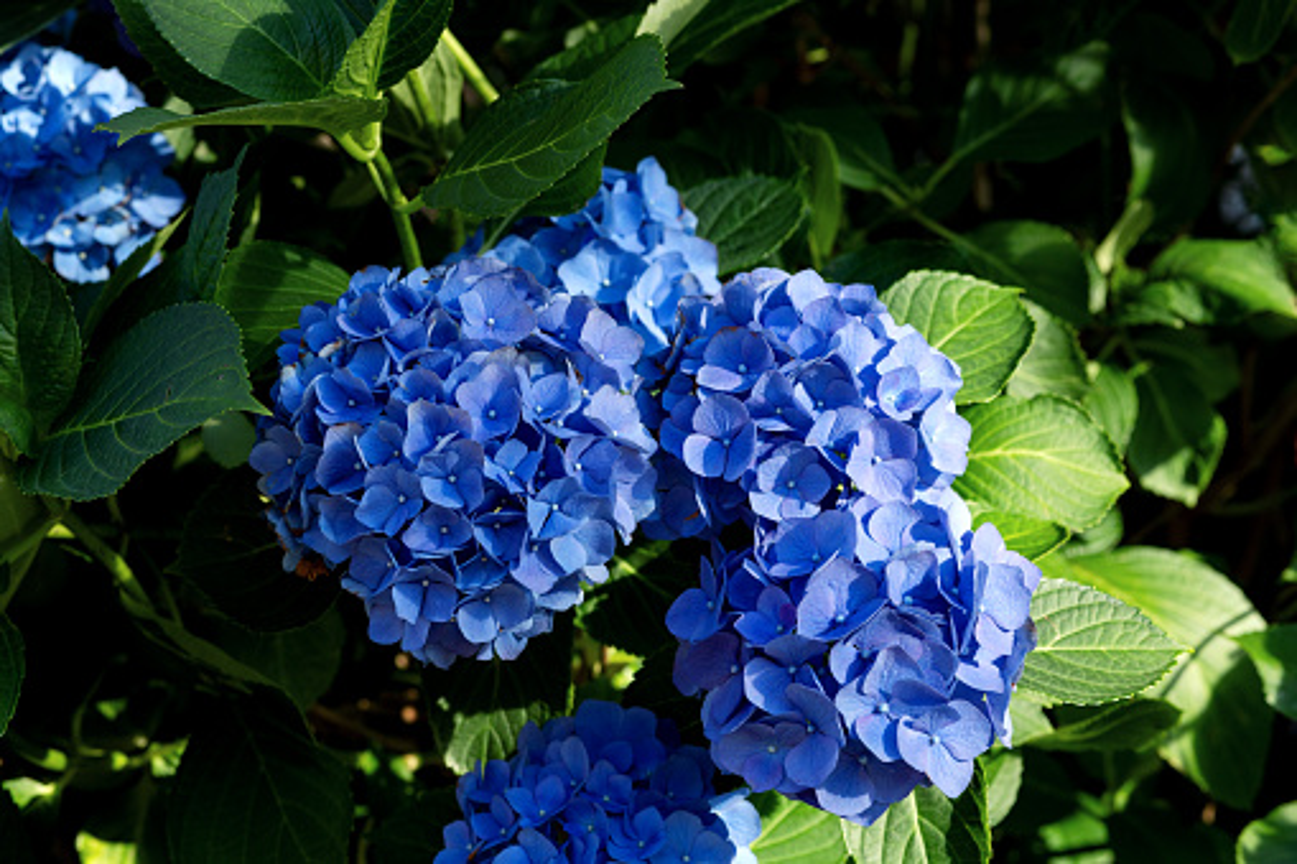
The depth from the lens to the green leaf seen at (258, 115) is 66cm.
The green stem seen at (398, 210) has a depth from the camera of 76cm.
